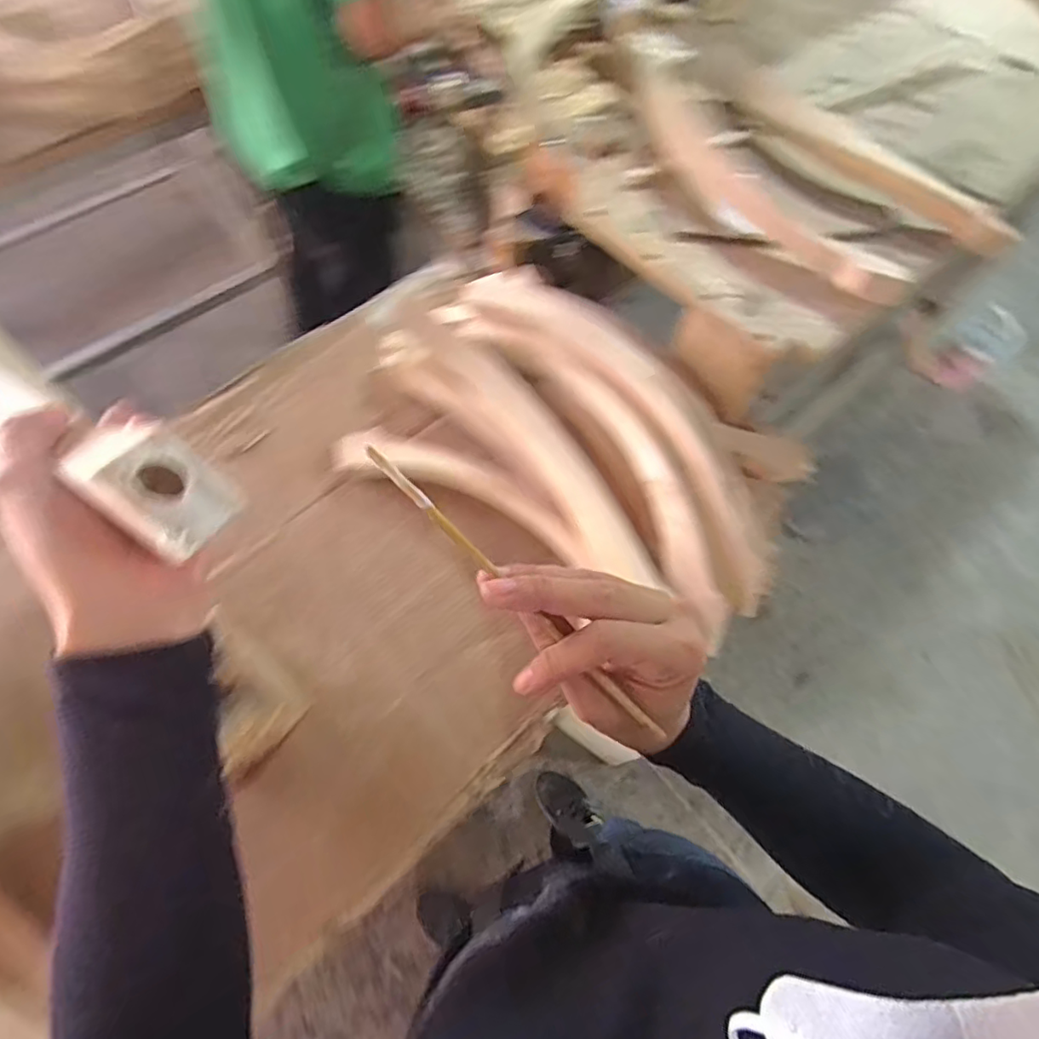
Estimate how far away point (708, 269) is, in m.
0.71
